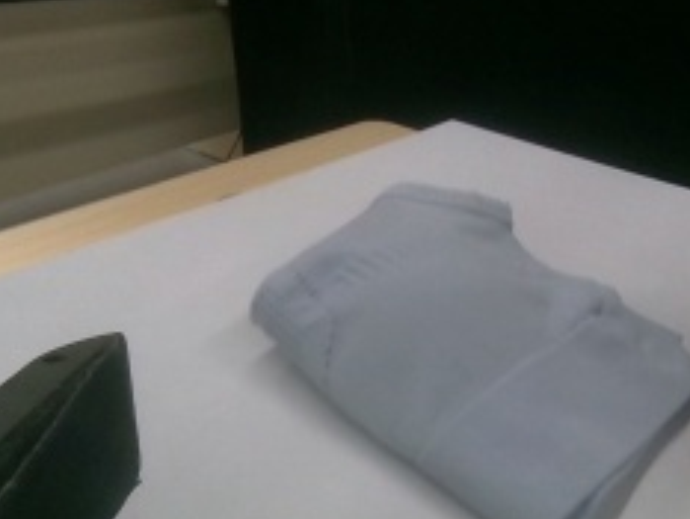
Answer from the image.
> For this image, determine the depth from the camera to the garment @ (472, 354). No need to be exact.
About 26 cm.
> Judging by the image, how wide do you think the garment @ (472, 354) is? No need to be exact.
About 17 cm.
